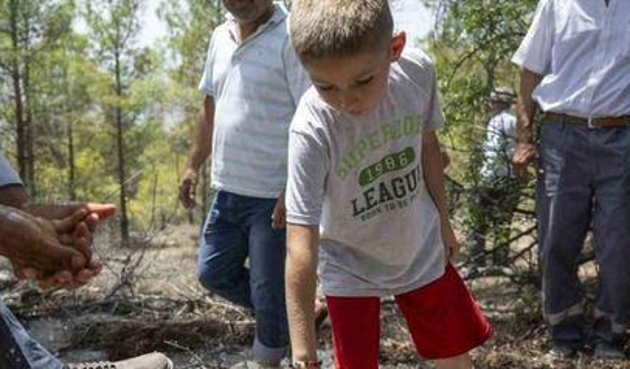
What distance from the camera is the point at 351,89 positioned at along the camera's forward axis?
95.6 inches

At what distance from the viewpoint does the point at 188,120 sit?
2624 centimetres

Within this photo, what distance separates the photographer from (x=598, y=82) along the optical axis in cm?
438

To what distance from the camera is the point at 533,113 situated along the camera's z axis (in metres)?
4.69

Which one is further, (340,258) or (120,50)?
(120,50)

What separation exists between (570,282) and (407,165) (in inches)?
82.0

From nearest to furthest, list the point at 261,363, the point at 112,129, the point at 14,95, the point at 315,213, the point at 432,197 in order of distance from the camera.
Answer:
the point at 315,213 < the point at 432,197 < the point at 261,363 < the point at 14,95 < the point at 112,129

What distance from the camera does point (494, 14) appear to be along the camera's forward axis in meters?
5.45

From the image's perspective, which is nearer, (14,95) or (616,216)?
(616,216)

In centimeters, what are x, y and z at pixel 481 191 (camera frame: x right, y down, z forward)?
(107, 4, 563)

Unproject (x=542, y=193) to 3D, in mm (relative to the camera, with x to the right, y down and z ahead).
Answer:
(1206, 46, 4687)

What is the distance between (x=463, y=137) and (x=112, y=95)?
2029 cm

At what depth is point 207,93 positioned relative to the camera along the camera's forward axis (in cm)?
450

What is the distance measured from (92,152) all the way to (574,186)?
2400 cm

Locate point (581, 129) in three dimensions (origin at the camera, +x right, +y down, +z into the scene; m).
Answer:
(1.33, -0.28, 4.44)

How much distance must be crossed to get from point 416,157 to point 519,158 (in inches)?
72.8

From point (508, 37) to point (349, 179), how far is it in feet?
10.5

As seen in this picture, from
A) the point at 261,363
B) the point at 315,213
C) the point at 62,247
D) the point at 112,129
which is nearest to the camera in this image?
the point at 62,247

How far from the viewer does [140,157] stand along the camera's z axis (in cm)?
2923

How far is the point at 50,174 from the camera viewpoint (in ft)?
82.9

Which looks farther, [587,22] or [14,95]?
[14,95]

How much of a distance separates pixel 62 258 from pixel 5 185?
1.58 feet

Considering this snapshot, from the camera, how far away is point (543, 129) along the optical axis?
4.61 meters
